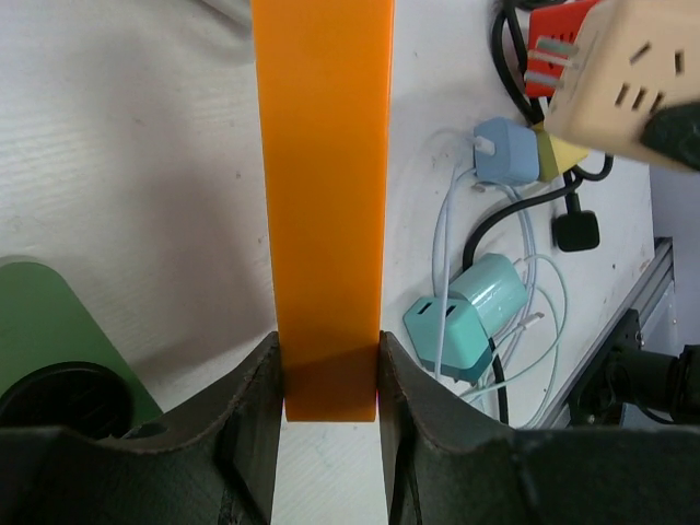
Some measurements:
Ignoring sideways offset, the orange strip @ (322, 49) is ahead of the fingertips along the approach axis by two centimetres.
